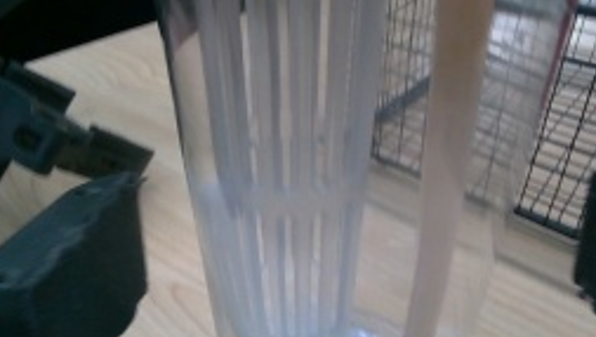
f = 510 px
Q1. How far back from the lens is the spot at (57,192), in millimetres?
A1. 266 mm

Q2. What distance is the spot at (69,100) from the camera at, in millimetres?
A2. 312 mm

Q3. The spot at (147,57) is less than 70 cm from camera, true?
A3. yes

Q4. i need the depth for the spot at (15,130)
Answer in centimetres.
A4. 19.6 cm

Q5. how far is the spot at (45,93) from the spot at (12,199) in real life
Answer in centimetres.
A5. 6.5 cm

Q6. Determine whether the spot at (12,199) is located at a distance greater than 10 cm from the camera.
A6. yes

